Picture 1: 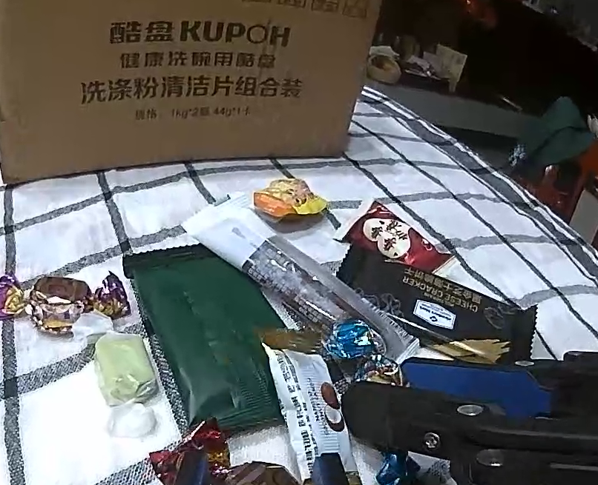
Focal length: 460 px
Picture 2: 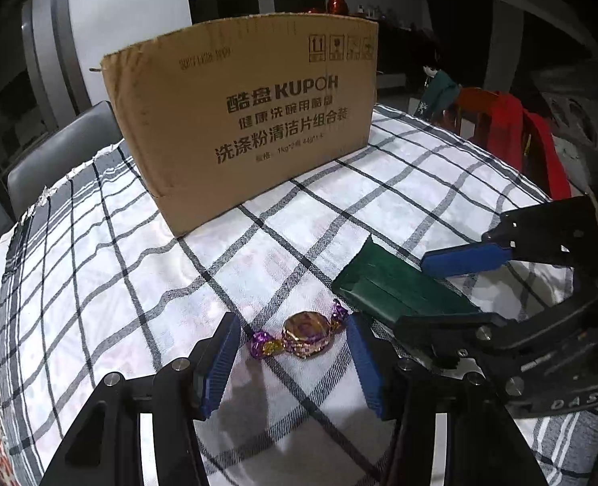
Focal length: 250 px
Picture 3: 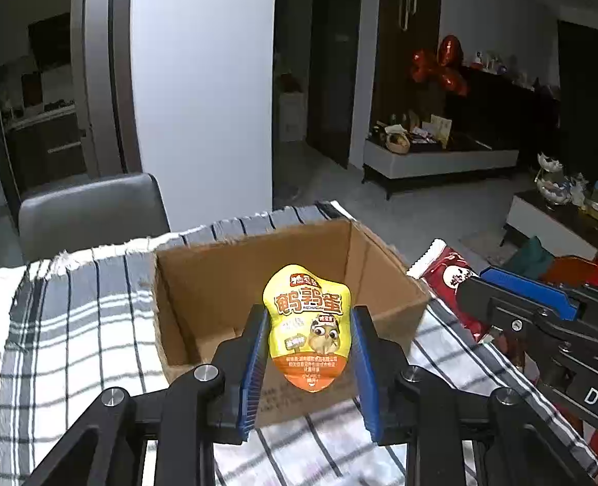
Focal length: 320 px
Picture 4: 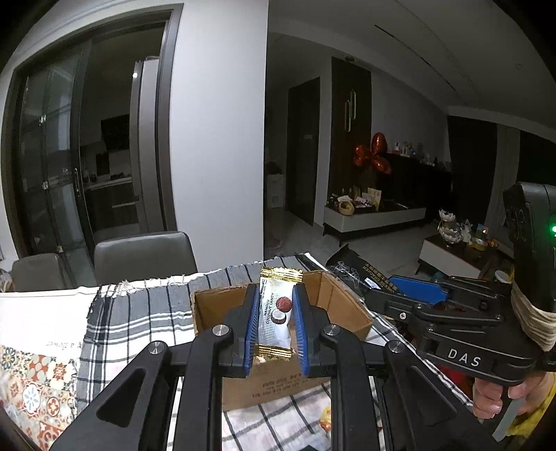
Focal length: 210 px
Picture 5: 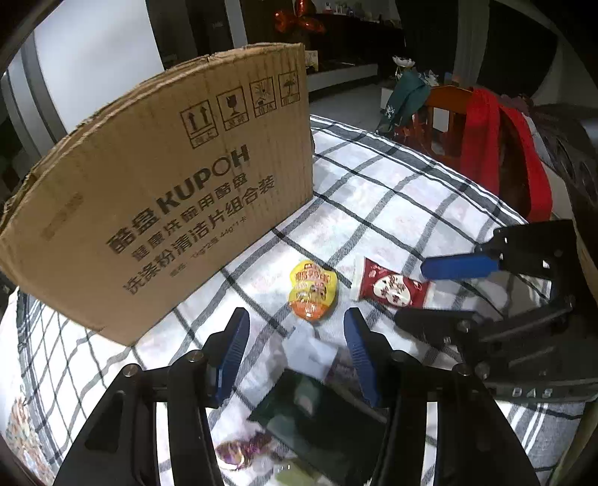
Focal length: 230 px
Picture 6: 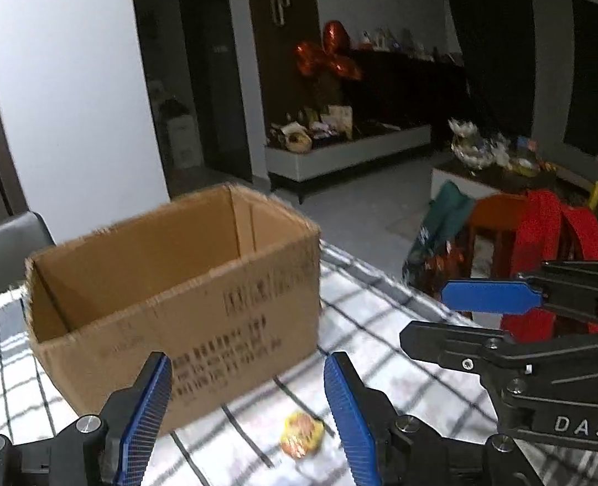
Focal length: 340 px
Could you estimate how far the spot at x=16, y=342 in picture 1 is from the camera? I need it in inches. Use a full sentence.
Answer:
From the lens, the spot at x=16, y=342 in picture 1 is about 5.8 inches away.
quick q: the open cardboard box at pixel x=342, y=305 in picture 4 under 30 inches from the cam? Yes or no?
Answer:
Yes.
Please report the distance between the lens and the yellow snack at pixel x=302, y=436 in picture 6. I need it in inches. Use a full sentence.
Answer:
Along the camera's viewing axis, the yellow snack at pixel x=302, y=436 in picture 6 is 9.8 inches out.
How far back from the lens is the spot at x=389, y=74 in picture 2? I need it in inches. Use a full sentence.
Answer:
From where the picture was taken, the spot at x=389, y=74 in picture 2 is about 97.4 inches away.
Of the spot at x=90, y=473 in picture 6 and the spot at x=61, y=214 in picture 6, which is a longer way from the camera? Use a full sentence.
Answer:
Between the spot at x=90, y=473 in picture 6 and the spot at x=61, y=214 in picture 6, the one lying at greater depth is the spot at x=61, y=214 in picture 6.
